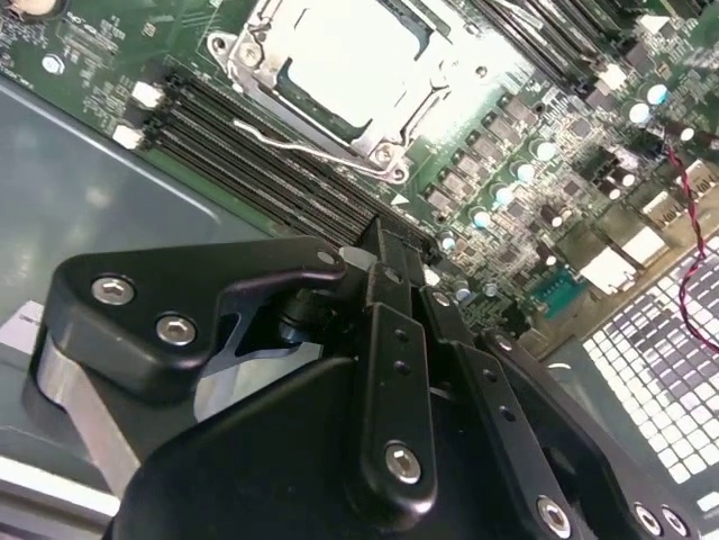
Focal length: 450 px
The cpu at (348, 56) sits 18.0 centimetres from the camera.
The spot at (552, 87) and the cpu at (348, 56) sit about 9.1 centimetres from each other.
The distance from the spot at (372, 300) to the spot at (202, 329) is 4.4 centimetres.
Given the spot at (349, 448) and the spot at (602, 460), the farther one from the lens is the spot at (602, 460).
